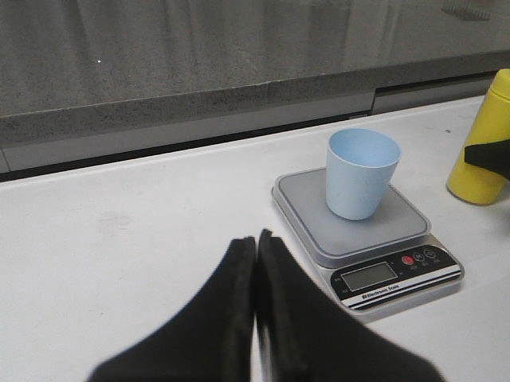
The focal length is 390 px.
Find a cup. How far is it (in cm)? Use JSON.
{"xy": [363, 155], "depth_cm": 44.2}
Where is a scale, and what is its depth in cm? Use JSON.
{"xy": [381, 264], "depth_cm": 41.1}
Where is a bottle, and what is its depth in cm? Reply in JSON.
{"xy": [472, 183], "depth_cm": 50.9}
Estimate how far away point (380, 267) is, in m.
0.41
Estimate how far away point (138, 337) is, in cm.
35.8
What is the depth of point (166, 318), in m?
0.37
